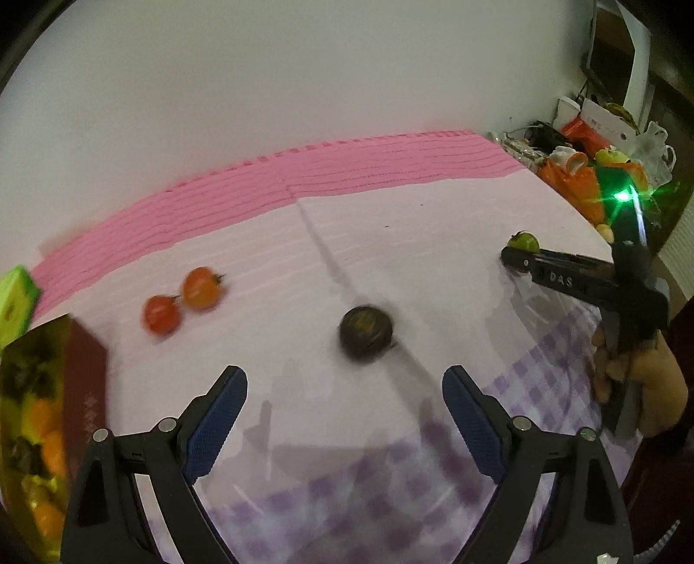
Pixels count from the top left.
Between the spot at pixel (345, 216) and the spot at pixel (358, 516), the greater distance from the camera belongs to the spot at pixel (345, 216).
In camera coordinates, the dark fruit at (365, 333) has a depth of 0.163m.
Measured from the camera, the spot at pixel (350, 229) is 0.252m away.
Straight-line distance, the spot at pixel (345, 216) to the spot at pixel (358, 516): 0.255m.
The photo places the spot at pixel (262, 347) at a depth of 0.175m.
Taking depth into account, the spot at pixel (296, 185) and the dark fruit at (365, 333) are 0.218m apart.
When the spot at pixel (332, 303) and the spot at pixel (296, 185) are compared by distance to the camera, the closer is the spot at pixel (332, 303).
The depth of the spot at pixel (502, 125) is 0.505m.
